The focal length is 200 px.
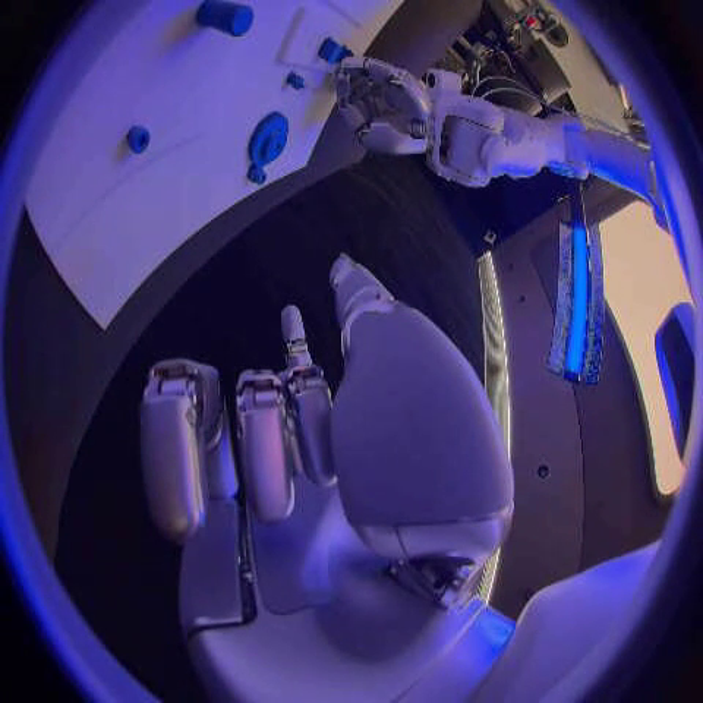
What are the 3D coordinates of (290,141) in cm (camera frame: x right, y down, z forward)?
(-8.4, -24.9, 22.5)

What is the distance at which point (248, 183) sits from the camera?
218mm

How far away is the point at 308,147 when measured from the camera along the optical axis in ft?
0.91

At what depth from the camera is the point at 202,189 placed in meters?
0.15

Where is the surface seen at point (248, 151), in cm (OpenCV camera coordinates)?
(-11.7, -18.8, 17.1)

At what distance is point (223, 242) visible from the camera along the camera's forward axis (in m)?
0.27

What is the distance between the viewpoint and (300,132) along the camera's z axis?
22.7cm

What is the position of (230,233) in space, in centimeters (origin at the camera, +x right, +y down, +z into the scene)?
(-19.8, -15.8, 28.0)

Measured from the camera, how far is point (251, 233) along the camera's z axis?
1.080 ft

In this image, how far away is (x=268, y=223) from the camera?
0.36 m

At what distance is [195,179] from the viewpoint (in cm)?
13.2

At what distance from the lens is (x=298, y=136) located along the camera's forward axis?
0.23 meters
